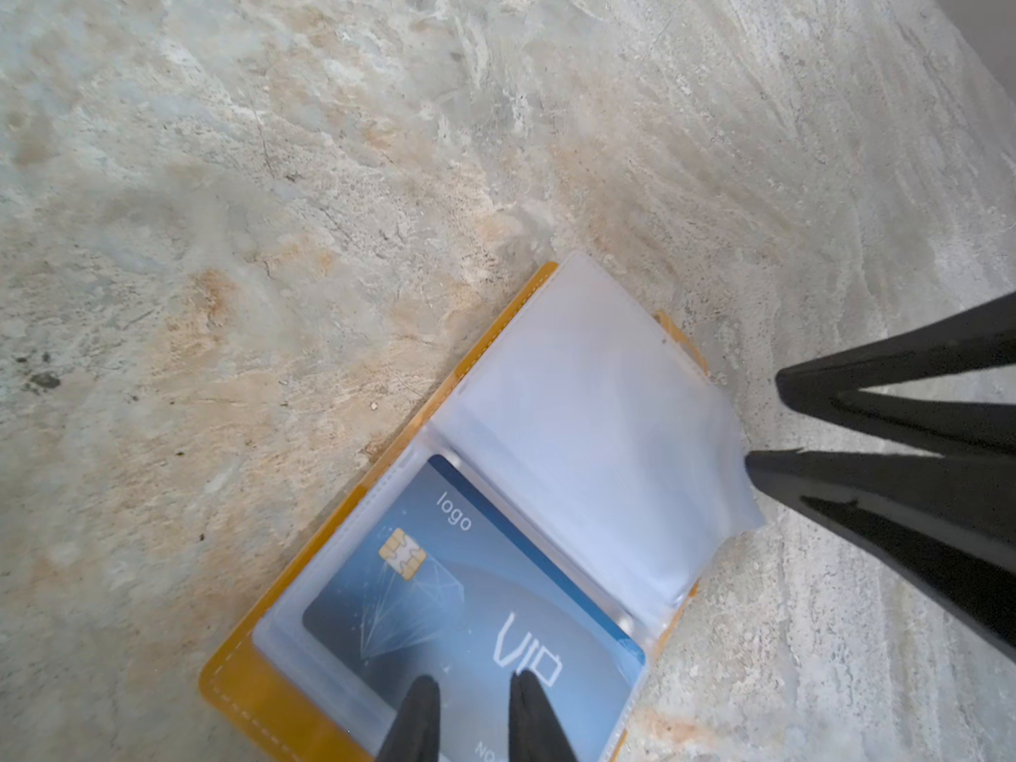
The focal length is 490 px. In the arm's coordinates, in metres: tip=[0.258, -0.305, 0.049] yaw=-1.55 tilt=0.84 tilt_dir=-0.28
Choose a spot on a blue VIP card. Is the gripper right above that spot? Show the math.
Blue VIP card: at (446, 601)
Where the gripper would land: (426, 675)
Error right in the image ≈ 0.005 m
Error up in the image ≈ 0.017 m
Image right, in the arm's axes = (cos(yaw), sin(yaw)) = (cos(-1.55), sin(-1.55)) = (0.021, -1.000)
Image up, in the arm's axes = (-sin(yaw), cos(yaw)) = (1.000, 0.021)
Move = error right · image right + error up · image up = 0.005 · (0.021, -1.000) + 0.017 · (1.000, 0.021) = (0.017, -0.005) m
Goal = tip + move = (0.258, -0.305) + (0.017, -0.005) = (0.275, -0.310) m
Distance to move = √(0.017² + (-0.005)²) = 0.018 m
Lined up (within 0.02 m)? 0.018 < 0.02, so yes
